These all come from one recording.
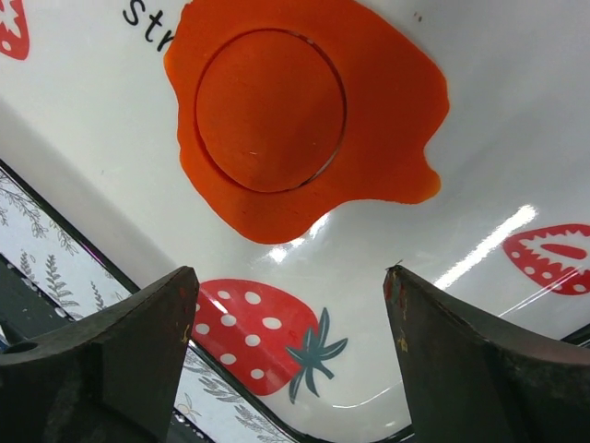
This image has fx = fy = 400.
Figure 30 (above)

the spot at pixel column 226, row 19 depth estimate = 160 mm.
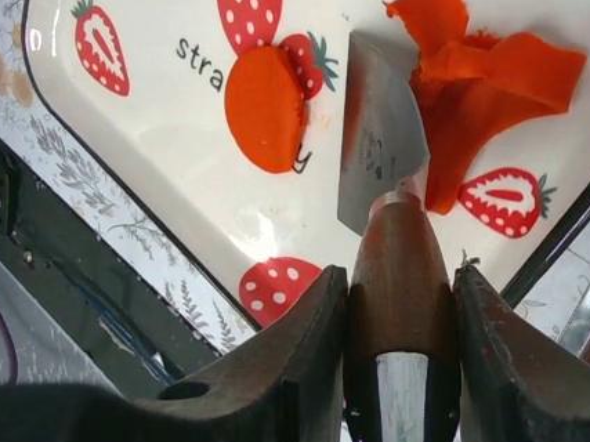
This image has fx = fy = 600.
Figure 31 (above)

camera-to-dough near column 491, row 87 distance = 218 mm.
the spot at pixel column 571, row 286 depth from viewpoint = 233 mm.
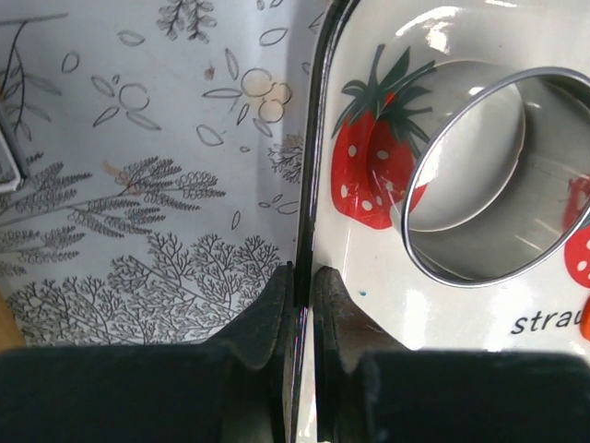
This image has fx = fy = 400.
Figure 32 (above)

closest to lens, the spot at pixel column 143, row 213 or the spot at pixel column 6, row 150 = The spot at pixel column 6, row 150.
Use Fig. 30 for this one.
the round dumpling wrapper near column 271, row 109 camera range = 167 mm.
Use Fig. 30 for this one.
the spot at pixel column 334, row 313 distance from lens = 194 mm.
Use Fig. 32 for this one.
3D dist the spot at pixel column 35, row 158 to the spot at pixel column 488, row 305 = 192 mm.
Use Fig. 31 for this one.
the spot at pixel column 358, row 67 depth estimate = 259 mm.
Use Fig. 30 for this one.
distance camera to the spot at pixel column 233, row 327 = 210 mm.
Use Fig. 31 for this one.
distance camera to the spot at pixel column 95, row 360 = 528 mm.
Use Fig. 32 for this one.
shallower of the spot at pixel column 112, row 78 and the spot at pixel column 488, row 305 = The spot at pixel column 112, row 78.
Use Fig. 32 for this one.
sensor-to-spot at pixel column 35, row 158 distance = 122 mm.
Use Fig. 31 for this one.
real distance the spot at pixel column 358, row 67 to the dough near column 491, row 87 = 64 mm.
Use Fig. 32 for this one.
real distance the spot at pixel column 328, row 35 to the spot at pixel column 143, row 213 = 83 mm.
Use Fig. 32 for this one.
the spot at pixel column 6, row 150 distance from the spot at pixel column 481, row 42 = 144 mm.
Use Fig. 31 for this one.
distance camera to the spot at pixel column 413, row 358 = 112 mm.
